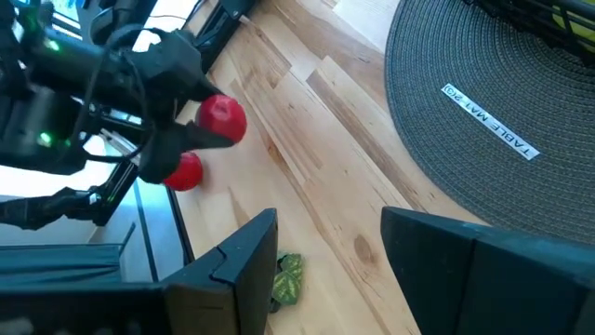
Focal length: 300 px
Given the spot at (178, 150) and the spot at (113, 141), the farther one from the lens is the spot at (113, 141).
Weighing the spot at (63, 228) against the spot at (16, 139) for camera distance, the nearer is the spot at (16, 139).
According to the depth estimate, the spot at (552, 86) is 9 inches from the camera.
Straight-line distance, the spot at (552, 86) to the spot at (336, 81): 8 inches.
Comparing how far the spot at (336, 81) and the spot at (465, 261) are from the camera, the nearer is the spot at (465, 261).
